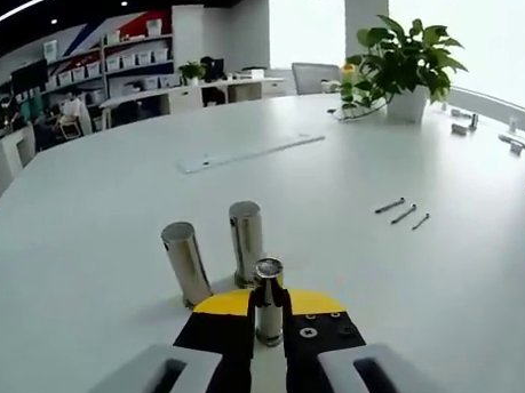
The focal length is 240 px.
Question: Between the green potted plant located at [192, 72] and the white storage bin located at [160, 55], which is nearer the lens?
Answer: the green potted plant

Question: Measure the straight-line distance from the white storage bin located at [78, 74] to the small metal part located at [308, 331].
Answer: approximately 544.2 centimetres

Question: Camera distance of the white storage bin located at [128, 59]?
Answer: approximately 385.6 centimetres

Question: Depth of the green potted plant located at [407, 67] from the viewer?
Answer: approximately 55.9 centimetres

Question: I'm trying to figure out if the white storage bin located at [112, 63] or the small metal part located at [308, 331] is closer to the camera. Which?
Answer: the small metal part

